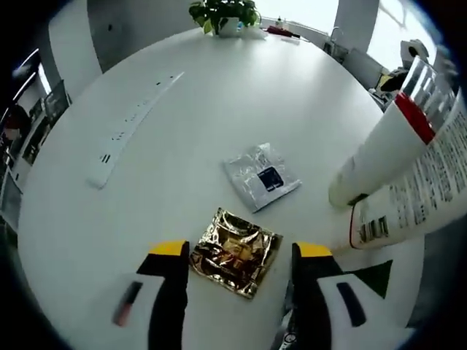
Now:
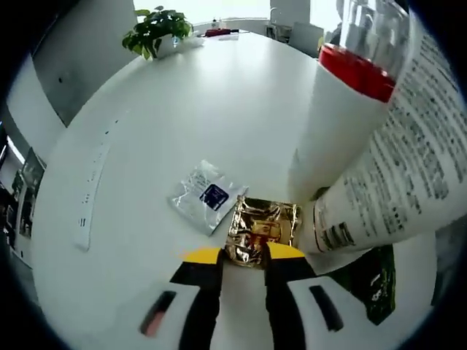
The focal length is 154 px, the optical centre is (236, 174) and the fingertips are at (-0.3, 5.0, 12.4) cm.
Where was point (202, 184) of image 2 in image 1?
[263, 163]
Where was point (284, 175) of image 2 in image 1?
[328, 179]
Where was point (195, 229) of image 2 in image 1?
[242, 202]
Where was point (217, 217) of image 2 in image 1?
[266, 198]
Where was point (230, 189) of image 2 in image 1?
[286, 177]
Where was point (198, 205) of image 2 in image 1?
[254, 180]
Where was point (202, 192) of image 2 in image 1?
[261, 170]
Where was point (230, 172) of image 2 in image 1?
[286, 162]
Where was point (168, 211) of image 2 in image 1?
[220, 176]
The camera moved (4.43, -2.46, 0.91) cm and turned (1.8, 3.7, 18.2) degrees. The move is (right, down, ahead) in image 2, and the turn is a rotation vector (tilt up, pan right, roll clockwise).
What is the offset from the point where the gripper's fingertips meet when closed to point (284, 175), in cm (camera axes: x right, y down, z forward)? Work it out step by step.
Match in image 1: (328, 179)
Lens distortion: too large to triangulate
Depth: about 15.6 cm
Right of the camera: about 5.0 cm
Down from the camera: about 0.0 cm
From the fingertips = (right, down, depth) - fingertips = (5.0, 0.0, 15.6) - (-0.3, 5.0, 12.4) = (5.3, -5.0, 3.2) cm
Between the fingers? no
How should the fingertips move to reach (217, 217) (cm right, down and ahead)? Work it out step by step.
Match in image 1: (266, 198)
Lens distortion: small
With the camera's turn undone = (266, 198) rotated by (-1.8, -3.7, -18.2) degrees = (263, 194)
Disparity in x = 263 - 217 = 46 px
Pixels from centre = 263 - 236 = 27 px
Depth = (focal length * move right - pixels from centre * move ahead) / disparity = (154 * 4.43 - 27 * 0.91) / 46 = (682.22 - 24.57) / 46 = 657.65 / 46 = 14.3 cm
Right of the camera: about -1.9 cm
Down from the camera: about 4.1 cm
From the fingertips = (right, down, depth) - fingertips = (-1.9, 4.1, 14.3) - (-0.3, 5.0, 12.4) = (-1.6, -0.9, 1.9) cm
Between the fingers? no
